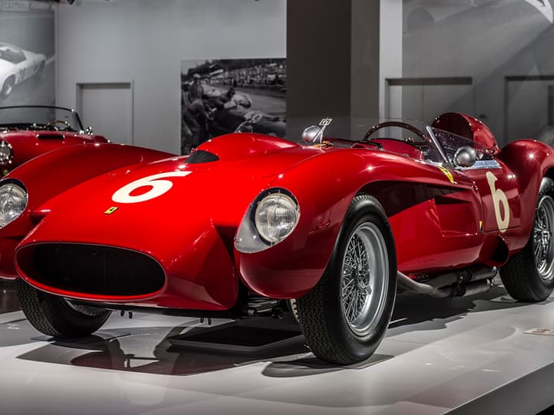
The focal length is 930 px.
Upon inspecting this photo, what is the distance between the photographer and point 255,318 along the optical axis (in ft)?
15.2

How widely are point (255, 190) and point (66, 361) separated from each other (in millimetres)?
999

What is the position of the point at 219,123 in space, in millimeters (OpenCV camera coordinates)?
(-918, -1339, 14802)

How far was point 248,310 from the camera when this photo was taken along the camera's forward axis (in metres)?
3.39

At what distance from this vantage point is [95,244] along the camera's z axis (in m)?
3.31

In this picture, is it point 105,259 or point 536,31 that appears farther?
point 536,31

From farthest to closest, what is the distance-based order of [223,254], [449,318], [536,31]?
1. [536,31]
2. [449,318]
3. [223,254]

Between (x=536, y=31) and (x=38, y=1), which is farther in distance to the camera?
(x=38, y=1)

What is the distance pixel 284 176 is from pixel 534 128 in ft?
32.0

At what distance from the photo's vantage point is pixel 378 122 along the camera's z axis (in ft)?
15.6

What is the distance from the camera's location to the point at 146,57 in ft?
50.2

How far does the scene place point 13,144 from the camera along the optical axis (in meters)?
9.80

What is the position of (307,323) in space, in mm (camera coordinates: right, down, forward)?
(109, 418, 3353)

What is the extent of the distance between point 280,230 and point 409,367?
762 millimetres

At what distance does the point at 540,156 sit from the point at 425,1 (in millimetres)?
8357

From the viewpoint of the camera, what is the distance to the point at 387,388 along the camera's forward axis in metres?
3.16

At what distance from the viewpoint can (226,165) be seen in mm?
3765

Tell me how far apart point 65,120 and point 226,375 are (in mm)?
8254

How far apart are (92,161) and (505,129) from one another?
928 centimetres

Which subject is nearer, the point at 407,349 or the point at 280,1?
the point at 407,349

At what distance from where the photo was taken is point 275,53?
14.1m

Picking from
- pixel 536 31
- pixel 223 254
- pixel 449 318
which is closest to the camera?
pixel 223 254

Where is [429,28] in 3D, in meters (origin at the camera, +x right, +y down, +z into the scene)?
(2.15, -2.52, 13.11)
